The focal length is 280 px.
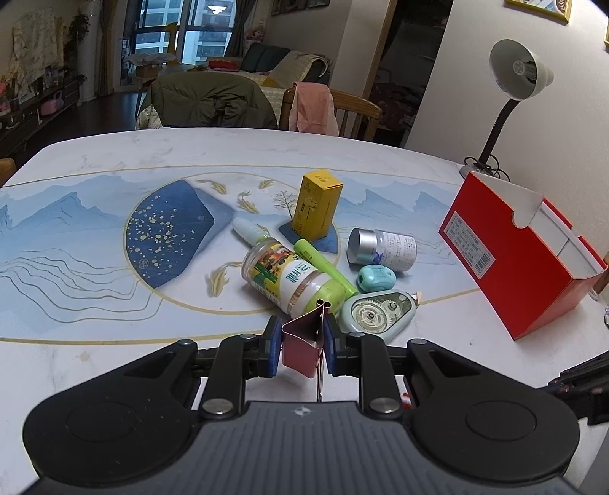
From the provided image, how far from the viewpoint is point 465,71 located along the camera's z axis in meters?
0.847

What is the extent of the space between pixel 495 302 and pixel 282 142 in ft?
1.546

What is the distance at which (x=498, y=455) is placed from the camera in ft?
0.116

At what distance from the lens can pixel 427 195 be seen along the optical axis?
509 millimetres

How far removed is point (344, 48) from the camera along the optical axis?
5.591 ft

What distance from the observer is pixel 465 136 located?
3.074 ft

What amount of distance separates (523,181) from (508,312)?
74.6cm

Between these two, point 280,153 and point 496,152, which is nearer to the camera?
point 280,153

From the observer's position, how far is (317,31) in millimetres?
1957

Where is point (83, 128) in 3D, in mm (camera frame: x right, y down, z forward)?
(-2372, -1365, 2199)

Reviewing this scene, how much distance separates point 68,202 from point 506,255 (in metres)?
0.574

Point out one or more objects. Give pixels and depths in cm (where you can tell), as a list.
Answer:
- counter (95, 160): 37.6 cm
- pink binder clip (300, 348)

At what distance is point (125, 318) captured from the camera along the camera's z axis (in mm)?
201

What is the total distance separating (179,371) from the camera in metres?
0.074

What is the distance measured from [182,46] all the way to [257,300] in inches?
195.17

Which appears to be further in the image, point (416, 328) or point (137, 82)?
point (137, 82)

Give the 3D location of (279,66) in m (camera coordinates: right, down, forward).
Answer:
(-0.191, -1.673, 2.148)

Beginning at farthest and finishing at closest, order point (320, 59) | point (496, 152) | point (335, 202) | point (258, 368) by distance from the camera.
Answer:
point (320, 59)
point (496, 152)
point (335, 202)
point (258, 368)
